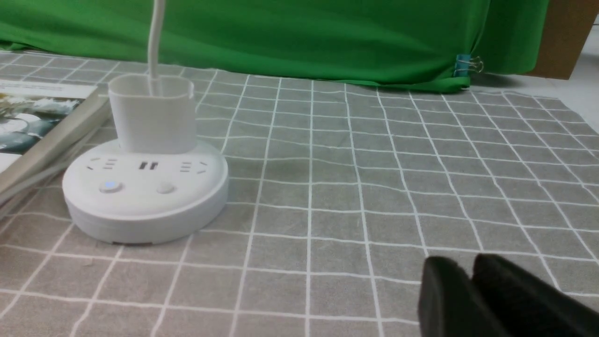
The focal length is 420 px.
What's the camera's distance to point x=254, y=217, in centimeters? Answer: roughly 37.2 cm
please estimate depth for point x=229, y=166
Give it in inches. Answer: roughly 17.1 in
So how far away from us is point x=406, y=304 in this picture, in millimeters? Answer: roughly 306 mm
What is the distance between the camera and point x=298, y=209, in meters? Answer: roughly 0.386 m
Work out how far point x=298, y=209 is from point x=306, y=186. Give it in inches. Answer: roughly 1.5 in
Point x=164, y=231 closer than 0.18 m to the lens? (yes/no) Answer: no
